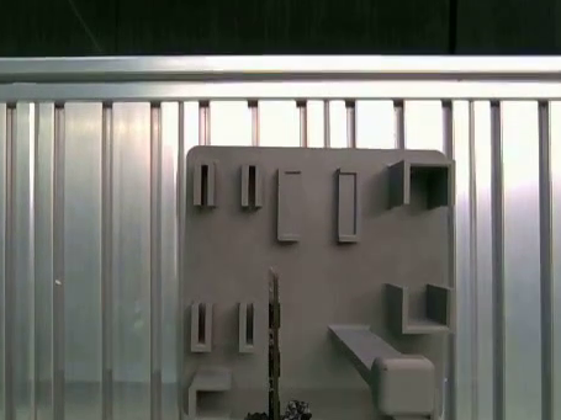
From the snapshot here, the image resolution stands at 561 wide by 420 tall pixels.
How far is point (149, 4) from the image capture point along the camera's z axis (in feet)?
3.98

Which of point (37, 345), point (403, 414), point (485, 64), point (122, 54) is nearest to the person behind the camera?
point (403, 414)

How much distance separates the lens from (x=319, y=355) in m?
0.39

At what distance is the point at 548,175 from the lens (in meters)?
0.42

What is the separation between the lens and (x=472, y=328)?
0.40 metres

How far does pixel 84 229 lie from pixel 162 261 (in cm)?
6.8

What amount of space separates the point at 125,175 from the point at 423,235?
24.5cm

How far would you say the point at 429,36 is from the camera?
1258 mm

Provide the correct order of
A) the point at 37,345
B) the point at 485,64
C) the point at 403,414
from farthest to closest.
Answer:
the point at 485,64, the point at 37,345, the point at 403,414

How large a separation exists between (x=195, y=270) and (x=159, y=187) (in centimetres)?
7.3

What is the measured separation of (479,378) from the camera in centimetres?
40.1

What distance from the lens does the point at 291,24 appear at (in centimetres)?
123.5

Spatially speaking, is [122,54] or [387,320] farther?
[122,54]

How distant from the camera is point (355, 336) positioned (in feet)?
1.18

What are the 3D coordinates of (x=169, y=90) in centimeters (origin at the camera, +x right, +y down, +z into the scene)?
(-9.1, -9.7, 39.6)

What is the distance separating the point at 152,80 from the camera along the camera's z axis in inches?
15.93

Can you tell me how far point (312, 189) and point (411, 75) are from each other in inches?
4.95

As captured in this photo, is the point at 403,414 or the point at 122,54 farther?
the point at 122,54

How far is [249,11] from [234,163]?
957mm

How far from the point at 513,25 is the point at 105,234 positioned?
4.095 feet

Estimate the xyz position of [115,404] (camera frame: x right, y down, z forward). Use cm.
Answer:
(-13.4, 15.8, 37.9)

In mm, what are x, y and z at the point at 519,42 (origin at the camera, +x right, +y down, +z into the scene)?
(596, -419, 1277)

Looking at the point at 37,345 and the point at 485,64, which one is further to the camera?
the point at 485,64
